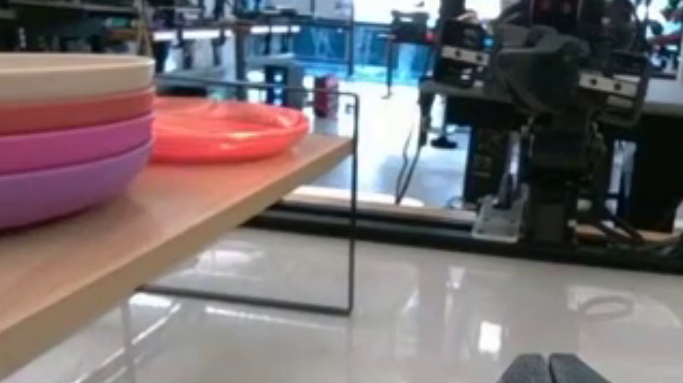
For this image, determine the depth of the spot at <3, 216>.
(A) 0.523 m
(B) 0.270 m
B
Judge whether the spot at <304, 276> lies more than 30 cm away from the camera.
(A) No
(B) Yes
B
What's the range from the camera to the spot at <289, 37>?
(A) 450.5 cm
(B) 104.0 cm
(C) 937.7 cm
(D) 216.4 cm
A
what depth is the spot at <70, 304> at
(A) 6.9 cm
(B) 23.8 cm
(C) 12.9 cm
B
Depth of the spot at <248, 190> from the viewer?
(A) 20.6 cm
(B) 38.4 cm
B
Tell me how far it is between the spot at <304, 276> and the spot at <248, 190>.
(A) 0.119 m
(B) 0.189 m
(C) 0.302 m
C
